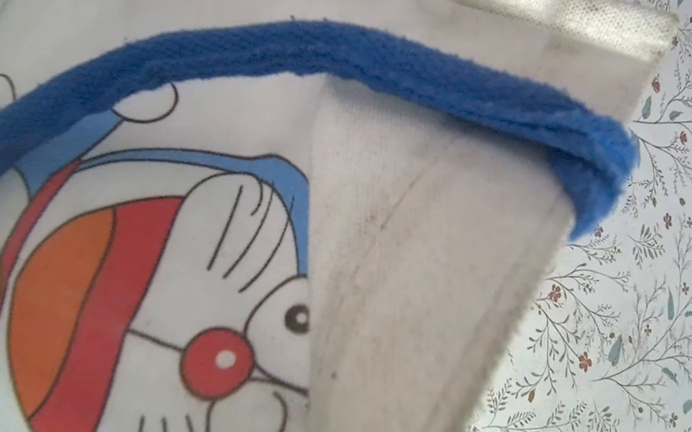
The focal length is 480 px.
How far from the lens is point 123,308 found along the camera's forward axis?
0.419ft

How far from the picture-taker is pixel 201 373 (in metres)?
0.120

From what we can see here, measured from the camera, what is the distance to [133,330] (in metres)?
0.125

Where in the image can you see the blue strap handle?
(353,50)

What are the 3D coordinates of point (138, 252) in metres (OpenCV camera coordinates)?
(-0.058, 0.010, 0.132)

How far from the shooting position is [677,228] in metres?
0.555

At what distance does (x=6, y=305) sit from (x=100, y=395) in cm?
4.1

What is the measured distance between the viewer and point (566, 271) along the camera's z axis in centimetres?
46.9

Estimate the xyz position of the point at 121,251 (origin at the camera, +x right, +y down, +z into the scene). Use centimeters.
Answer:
(-6.3, 0.9, 13.3)

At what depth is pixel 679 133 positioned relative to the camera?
571 millimetres

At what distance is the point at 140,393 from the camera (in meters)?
0.119

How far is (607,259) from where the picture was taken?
1.630 feet
